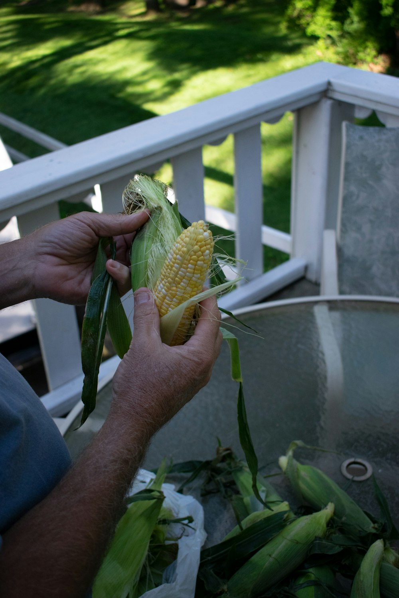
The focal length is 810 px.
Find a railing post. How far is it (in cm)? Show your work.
Pixel: (54, 318)
Edge pixels: (36, 210), (64, 382)
Span in the image = sqrt((64 - 36)**2 + (382 - 210)**2) = 174 px
Physical span ~ 55.0 cm
Depth = focal length * physical span / span in the image = 810 * 55.0 / 174 = 256.0 cm
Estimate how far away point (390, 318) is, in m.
2.180
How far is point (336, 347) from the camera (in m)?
2.122
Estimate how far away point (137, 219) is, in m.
1.719
